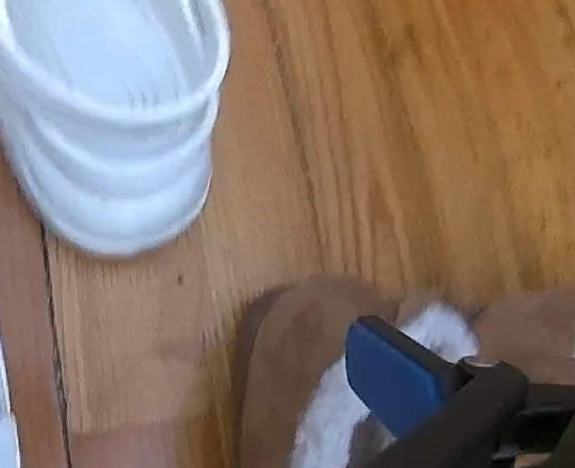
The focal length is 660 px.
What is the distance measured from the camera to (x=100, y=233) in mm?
264

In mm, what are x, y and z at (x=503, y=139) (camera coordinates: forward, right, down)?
(432, 150, -61)

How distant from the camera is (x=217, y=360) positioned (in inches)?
12.10

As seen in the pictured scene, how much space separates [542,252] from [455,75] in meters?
0.131

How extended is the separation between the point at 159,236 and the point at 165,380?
6.9cm

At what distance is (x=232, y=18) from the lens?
14.11 inches

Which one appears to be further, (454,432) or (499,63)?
(499,63)

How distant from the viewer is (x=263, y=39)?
364 millimetres

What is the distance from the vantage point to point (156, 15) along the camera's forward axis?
0.837ft

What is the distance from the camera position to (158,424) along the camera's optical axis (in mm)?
288

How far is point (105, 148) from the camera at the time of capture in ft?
0.764

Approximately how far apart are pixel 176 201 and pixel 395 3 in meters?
0.238

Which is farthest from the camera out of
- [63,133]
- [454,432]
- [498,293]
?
[498,293]

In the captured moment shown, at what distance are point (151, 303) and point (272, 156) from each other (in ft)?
0.339

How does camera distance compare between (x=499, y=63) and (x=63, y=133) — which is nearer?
(x=63, y=133)

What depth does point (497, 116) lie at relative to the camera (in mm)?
435

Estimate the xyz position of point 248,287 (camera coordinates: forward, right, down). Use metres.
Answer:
(0.323, -0.019, 0.026)
